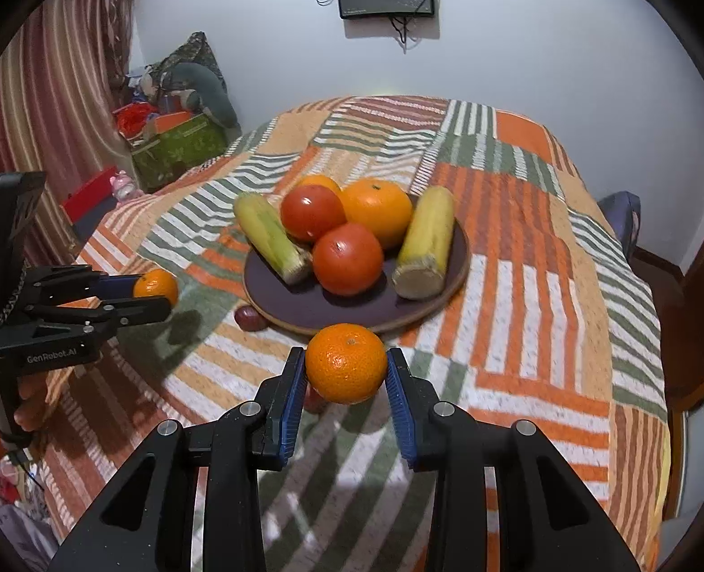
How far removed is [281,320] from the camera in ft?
0.607

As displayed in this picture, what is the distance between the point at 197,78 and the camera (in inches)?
40.36

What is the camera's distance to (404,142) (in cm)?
40.6

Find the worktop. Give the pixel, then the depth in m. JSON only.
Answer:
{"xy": [531, 307], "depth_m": 0.177}

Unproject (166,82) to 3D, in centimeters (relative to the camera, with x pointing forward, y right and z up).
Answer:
(100.0, -104.9, 118.0)

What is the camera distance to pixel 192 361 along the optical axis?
179mm

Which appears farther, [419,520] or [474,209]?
[474,209]

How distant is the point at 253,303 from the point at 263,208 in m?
0.091

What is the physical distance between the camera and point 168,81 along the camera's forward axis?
0.999 meters

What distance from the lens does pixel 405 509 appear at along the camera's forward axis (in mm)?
102

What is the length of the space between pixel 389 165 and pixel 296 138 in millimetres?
204

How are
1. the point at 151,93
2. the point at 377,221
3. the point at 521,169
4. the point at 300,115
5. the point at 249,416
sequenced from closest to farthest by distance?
the point at 249,416 → the point at 377,221 → the point at 521,169 → the point at 300,115 → the point at 151,93

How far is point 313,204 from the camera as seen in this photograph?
0.633 ft

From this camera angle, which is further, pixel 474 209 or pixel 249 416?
pixel 474 209

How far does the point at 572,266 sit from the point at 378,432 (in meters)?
0.226

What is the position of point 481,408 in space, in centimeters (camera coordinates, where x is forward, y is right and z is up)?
(14.0, 7.7, -7.2)

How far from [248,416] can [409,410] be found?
0.161 ft

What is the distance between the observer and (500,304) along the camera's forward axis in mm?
183

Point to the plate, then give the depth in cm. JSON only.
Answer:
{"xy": [280, 298], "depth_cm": 21.3}
